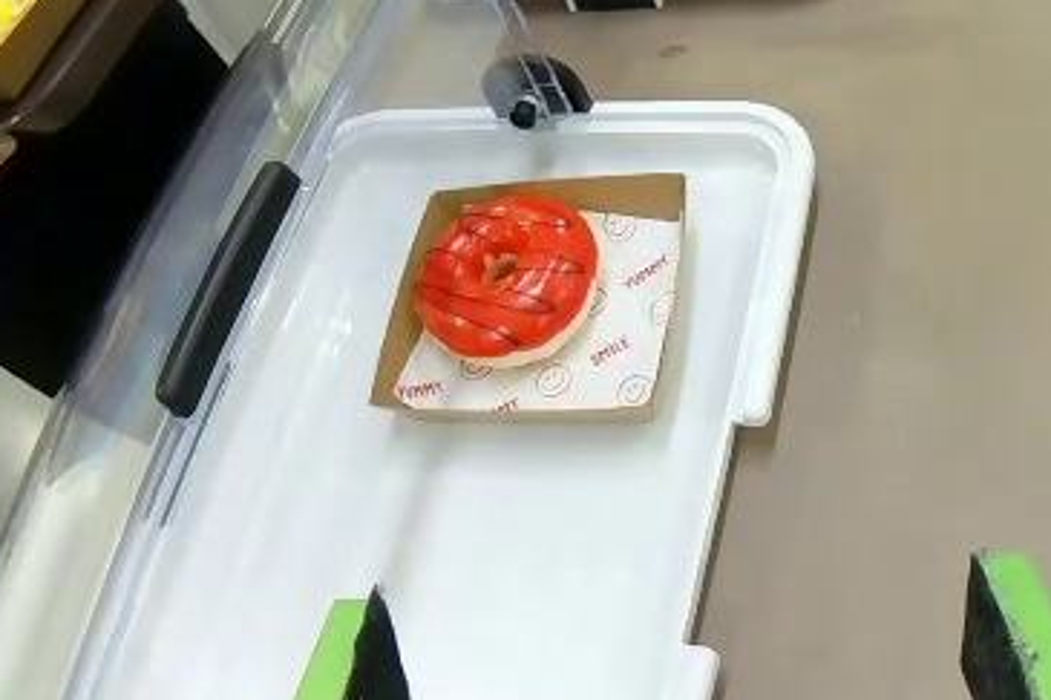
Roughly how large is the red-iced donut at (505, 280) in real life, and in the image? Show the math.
True size ~ 8.7 cm
Edge pixels: (424, 258), (589, 299)
Size in pixels = sqrt((589 - 424)**2 + (299 - 258)**2) = 170 px
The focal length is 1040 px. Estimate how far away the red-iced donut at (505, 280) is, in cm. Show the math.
Distance = focal length * true size / size in pixels = 1040 * 8.7 / 170 = 53.2 cm
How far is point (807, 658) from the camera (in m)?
0.40
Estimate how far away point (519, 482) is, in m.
0.47
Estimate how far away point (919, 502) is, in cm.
42.7
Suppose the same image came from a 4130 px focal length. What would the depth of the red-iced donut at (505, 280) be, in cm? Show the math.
Distance = focal length * true size / size in pixels = 4130 * 8.7 / 170 = 211.4 cm
